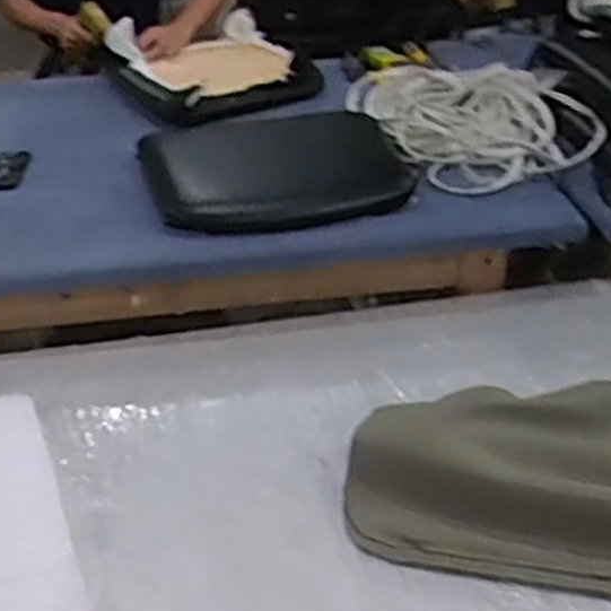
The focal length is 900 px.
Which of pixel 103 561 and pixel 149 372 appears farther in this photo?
pixel 149 372

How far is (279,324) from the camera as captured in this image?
148.9 cm

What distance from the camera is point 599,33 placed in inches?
70.02

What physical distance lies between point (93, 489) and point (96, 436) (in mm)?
113

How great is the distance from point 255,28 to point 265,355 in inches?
41.50

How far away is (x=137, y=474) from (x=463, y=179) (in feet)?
2.63

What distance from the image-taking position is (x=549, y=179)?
62.18 inches

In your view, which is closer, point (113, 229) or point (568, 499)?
point (568, 499)

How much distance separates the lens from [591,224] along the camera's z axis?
1489 mm

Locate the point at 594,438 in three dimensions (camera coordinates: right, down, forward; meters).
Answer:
(0.366, 0.169, 1.131)

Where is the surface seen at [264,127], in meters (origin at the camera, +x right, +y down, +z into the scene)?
(-0.083, -0.362, 1.843)

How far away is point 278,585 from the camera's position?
1039 mm

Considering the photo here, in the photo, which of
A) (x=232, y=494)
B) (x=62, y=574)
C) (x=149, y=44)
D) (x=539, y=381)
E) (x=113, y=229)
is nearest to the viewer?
(x=62, y=574)

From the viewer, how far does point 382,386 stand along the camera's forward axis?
54.22 inches

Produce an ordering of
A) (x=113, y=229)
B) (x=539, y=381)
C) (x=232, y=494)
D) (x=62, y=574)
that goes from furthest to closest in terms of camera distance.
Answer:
(x=113, y=229) → (x=539, y=381) → (x=232, y=494) → (x=62, y=574)

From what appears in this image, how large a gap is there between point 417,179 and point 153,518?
79.9 cm

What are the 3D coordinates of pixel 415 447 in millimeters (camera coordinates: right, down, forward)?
(136, 177, 1109)

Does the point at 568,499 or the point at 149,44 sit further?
the point at 149,44

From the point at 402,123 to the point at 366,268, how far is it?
399 mm

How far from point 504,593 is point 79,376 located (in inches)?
29.15

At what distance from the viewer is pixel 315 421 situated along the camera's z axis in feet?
4.13

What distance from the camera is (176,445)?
1.25 meters

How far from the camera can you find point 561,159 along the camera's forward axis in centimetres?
160.1
